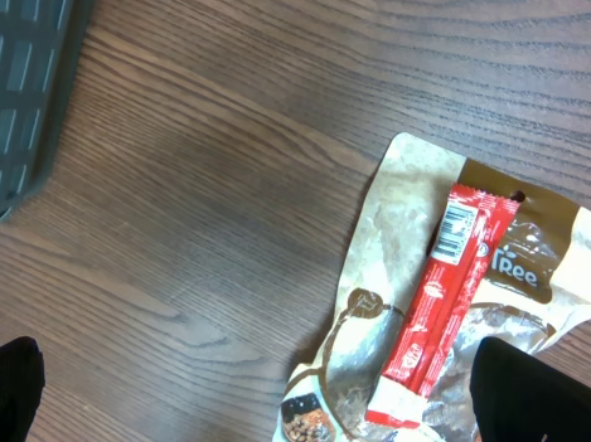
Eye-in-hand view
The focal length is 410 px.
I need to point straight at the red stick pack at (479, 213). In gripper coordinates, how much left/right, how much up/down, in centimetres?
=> 12.2cm right and 2.1cm down.
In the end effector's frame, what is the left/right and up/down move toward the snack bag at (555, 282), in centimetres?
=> 17.2cm right and 6.2cm down.
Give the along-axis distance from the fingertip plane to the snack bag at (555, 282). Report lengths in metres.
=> 0.118m.
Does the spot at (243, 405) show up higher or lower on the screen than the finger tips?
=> Lower.
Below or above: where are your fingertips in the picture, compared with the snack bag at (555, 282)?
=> Below.
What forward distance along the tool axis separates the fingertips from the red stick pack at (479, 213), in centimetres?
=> 12.3cm.
